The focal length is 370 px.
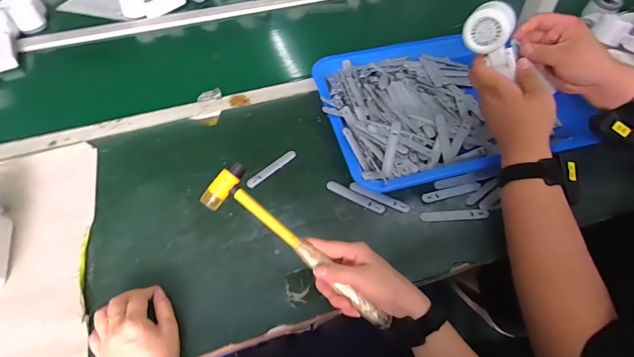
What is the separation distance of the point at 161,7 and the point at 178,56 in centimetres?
11.9

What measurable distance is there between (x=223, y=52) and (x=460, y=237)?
0.775 metres

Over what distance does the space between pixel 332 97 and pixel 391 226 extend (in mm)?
255

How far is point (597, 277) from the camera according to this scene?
0.446 m

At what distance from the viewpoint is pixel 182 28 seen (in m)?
0.982

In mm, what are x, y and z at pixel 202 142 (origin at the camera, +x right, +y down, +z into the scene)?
(-195, -62, 634)

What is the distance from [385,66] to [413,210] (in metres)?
0.304

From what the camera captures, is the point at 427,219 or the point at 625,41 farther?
the point at 625,41

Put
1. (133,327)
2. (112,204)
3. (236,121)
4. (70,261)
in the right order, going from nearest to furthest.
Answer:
(133,327)
(70,261)
(112,204)
(236,121)

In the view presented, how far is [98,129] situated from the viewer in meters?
0.654

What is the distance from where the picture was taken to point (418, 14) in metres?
1.757

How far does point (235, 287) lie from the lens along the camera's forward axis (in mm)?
487

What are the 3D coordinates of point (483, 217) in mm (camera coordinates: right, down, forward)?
(238, 56, 533)

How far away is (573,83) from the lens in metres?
0.521

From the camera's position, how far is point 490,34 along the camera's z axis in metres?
0.494

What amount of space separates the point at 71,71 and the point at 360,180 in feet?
2.568

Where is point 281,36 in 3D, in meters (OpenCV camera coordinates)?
(-0.097, -0.389, 1.016)

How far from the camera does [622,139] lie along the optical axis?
0.524 meters

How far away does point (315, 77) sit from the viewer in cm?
69.3

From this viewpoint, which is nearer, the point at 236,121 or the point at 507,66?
the point at 507,66

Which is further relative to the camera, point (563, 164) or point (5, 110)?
point (5, 110)

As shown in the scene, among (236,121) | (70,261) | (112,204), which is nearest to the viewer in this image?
(70,261)

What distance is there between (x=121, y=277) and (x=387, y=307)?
0.345 metres
